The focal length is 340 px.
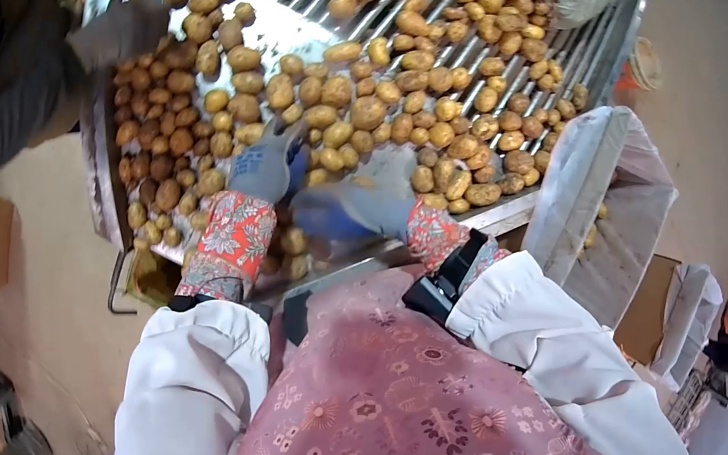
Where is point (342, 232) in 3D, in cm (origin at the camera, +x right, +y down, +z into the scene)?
(-2.5, 0.6, 40.0)

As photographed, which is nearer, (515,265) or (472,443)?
(472,443)

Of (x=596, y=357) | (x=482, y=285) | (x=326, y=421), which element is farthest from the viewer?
(x=482, y=285)

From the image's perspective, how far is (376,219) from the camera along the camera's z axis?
387 millimetres

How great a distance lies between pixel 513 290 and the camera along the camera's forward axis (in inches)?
12.25

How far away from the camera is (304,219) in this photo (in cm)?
41.0

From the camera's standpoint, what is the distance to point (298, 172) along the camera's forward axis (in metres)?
0.433

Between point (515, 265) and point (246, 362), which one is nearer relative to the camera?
point (246, 362)

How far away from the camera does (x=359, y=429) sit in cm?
17.9

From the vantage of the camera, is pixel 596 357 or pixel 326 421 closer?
pixel 326 421

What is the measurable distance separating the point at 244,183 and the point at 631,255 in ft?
2.777

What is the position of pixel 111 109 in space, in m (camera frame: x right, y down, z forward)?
(-0.377, -0.192, 0.389)

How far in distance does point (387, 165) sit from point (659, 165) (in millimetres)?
650

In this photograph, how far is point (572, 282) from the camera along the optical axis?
31.72 inches

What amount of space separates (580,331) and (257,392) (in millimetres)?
314

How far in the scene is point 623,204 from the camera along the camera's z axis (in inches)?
28.15

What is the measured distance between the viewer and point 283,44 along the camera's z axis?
0.472 metres

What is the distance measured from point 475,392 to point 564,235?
1.572 feet

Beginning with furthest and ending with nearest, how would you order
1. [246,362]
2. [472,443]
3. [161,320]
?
[246,362]
[161,320]
[472,443]

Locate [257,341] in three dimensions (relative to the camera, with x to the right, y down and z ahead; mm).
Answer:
(-105, 110, 310)

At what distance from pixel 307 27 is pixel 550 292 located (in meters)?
0.505

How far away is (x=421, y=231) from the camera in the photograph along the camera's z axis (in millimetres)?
365

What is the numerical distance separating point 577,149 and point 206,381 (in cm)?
69.2
